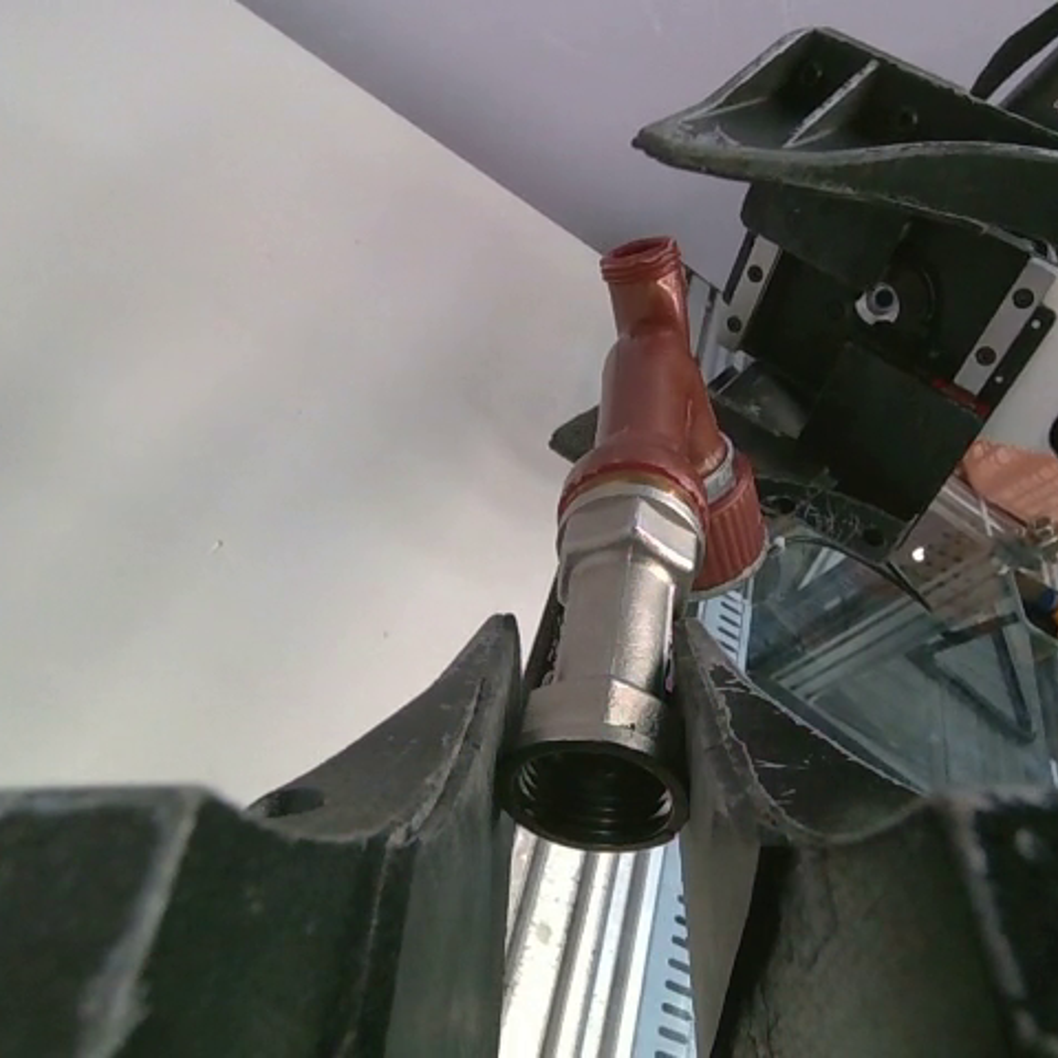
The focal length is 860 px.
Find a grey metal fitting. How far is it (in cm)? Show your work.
Pixel: (594, 770)
Edge pixels: (590, 849), (612, 484)
Apparent size = sqrt((612 - 590)**2 + (849 - 484)**2) = 366 px
Actual size ~ 5.8 cm
Distance from the camera = focal length * actual size / apparent size = 860 * 5.8 / 366 = 13.6 cm
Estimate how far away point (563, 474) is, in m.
0.601
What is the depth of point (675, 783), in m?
0.115
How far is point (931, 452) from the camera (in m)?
0.276
